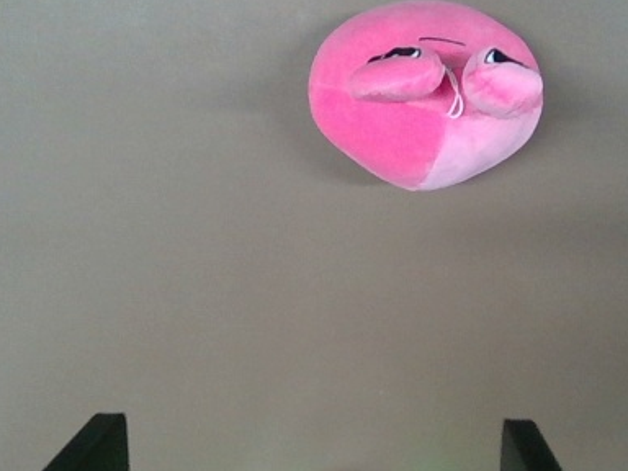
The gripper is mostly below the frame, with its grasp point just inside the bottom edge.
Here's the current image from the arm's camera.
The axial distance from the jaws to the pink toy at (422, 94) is 25.6 cm.
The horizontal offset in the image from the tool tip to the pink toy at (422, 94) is 5.3 cm to the right.
